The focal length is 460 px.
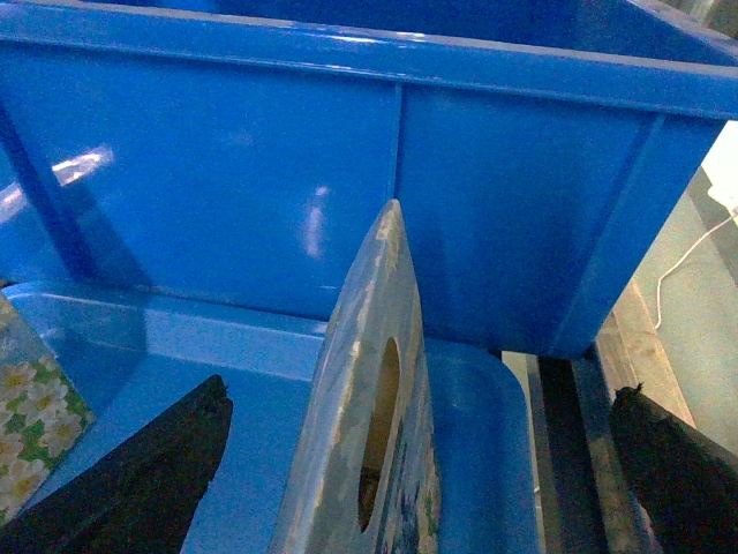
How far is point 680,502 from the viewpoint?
0.264 ft

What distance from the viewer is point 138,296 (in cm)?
27.5

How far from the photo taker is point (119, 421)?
255mm

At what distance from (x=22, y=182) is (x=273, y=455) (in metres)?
0.191

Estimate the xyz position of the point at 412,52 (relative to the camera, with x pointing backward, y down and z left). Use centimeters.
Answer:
(-16.6, -8.4, -1.2)

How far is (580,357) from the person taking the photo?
0.278 metres

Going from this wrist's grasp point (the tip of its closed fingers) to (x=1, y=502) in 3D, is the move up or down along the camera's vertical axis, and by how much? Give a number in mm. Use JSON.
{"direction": "down", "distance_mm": 76}

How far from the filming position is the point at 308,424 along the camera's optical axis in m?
0.095

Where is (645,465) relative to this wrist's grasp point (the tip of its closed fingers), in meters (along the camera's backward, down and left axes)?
(0.012, 0.012, -0.042)

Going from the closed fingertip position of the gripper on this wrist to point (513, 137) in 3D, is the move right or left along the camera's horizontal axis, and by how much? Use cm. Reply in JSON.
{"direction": "right", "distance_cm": 4.3}

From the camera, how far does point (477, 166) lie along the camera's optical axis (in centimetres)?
19.0

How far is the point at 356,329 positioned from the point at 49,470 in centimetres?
22.5

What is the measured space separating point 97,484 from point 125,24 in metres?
0.178

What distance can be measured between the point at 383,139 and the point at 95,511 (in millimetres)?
158

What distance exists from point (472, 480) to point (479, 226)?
4.86 inches

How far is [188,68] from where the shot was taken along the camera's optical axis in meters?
0.182

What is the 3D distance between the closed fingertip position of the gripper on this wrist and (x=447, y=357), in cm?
16.3

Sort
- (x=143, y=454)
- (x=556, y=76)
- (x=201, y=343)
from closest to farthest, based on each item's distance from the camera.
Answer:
(x=143, y=454) < (x=556, y=76) < (x=201, y=343)

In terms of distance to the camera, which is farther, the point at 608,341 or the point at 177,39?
the point at 608,341

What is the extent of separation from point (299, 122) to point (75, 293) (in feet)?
0.621

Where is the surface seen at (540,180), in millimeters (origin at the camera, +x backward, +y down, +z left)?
(-191, -44, -66)

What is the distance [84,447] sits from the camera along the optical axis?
0.796 ft

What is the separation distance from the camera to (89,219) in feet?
0.825

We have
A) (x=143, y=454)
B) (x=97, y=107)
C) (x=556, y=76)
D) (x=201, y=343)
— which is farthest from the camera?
(x=201, y=343)

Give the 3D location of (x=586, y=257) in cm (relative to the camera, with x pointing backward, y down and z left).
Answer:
(-21.4, -1.3, -9.6)

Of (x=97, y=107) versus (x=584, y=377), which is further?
(x=584, y=377)

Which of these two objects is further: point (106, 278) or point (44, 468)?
point (106, 278)
